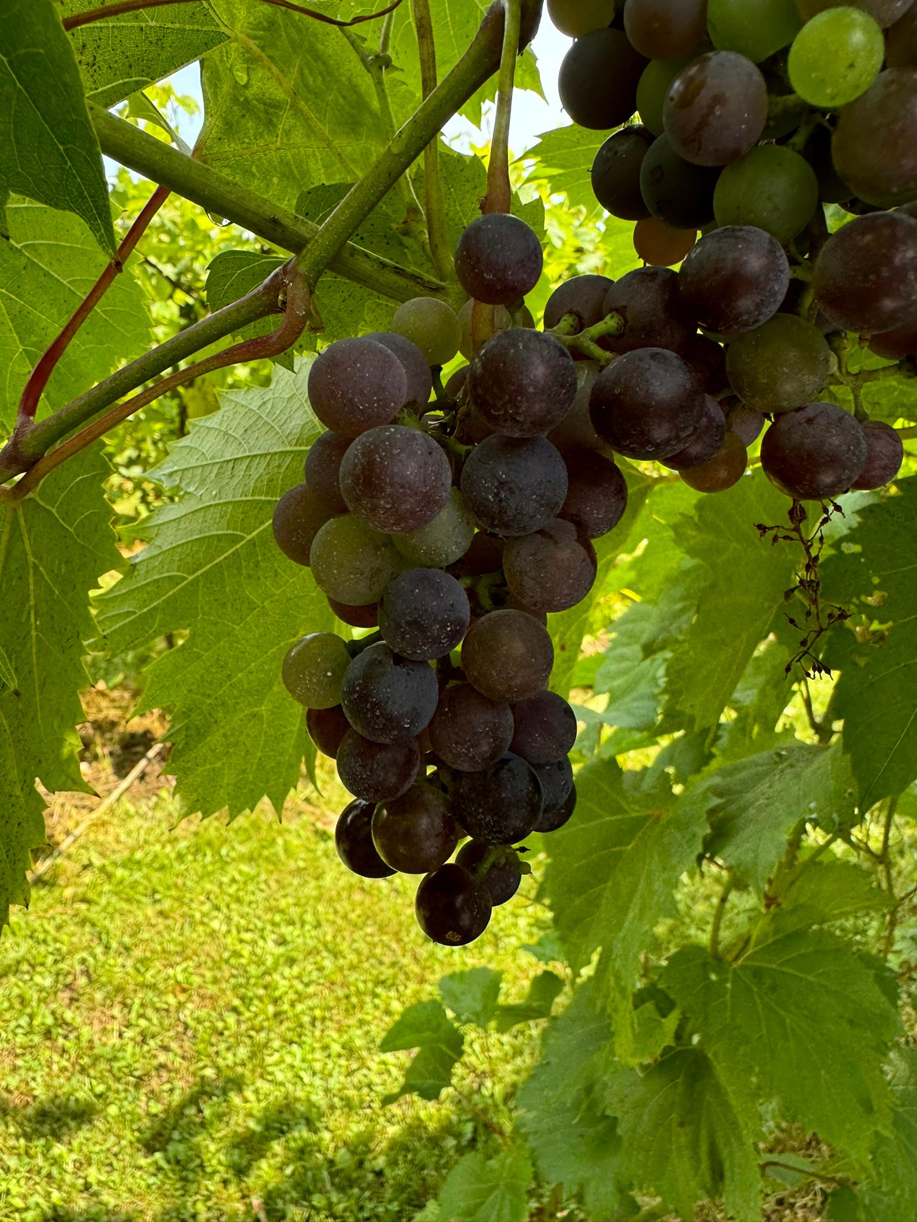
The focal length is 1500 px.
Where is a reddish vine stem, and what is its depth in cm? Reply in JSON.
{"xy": [182, 376], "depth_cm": 23.5}
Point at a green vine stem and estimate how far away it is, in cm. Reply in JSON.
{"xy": [248, 208], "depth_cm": 25.8}
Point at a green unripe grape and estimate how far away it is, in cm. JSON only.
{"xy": [768, 192], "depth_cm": 20.7}
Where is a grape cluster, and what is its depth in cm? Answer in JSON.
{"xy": [445, 580], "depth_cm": 22.7}
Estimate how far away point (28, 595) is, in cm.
30.4
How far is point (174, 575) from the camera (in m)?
0.35
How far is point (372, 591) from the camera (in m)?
0.24
